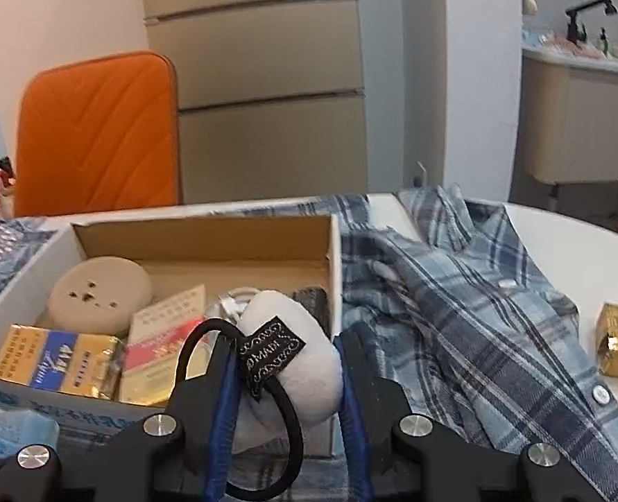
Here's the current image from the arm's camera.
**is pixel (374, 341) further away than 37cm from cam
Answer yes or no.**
no

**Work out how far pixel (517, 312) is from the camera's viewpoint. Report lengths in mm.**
about 243mm

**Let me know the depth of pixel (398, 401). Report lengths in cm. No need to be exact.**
about 9cm

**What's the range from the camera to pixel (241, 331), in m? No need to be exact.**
about 0.12m

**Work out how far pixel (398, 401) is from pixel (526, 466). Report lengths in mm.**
about 34mm

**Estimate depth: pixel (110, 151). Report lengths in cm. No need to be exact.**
about 50cm

